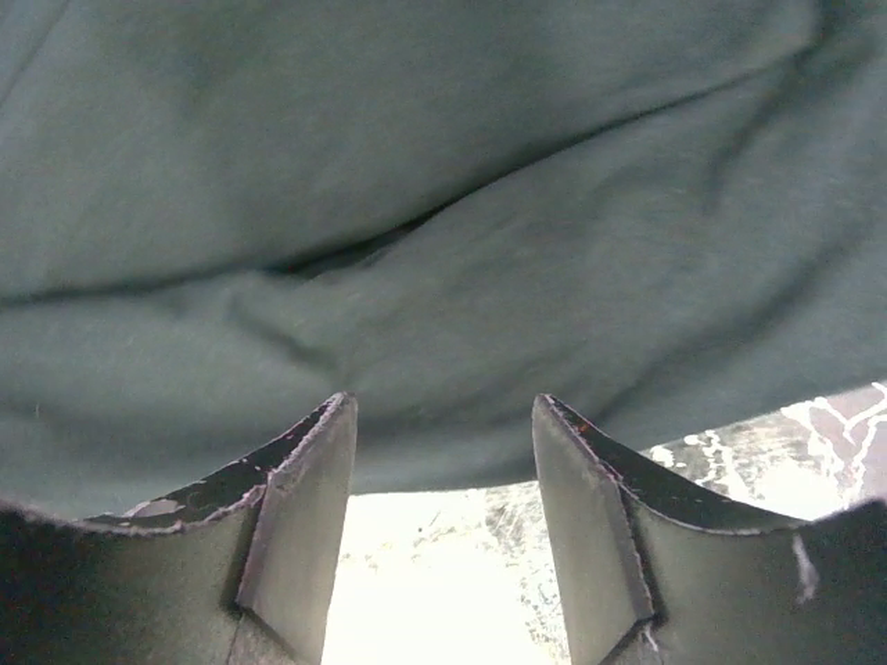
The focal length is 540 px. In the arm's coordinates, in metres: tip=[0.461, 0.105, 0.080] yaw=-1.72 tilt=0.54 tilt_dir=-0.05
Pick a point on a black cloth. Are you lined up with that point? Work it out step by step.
Black cloth: pixel (448, 211)
Spot straight below the gripper: (455, 331)
Error right in the image: about -0.002 m
Error up in the image: about 0.046 m
Image right, in the arm's axes = (cos(yaw), sin(yaw)) = (cos(-1.72), sin(-1.72)) = (-0.149, -0.989)
Image up, in the arm's axes = (-sin(yaw), cos(yaw)) = (0.989, -0.149)
Move = error right * image right + error up * image up = -0.002 * (-0.149, -0.989) + 0.046 * (0.989, -0.149) = (0.046, -0.005) m
New position = tip + move = (0.461, 0.105) + (0.046, -0.005) = (0.507, 0.100) m
Length of the move = sqrt(0.046^2 + (-0.005)^2) = 0.046 m
Lined up (within 0.02 m)? 0.046 >= 0.02, so no
